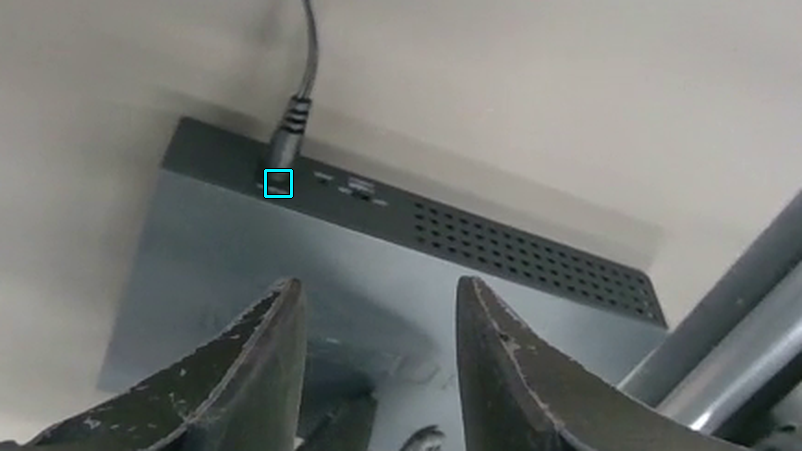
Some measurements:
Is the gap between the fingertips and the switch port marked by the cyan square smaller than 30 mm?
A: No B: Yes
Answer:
A
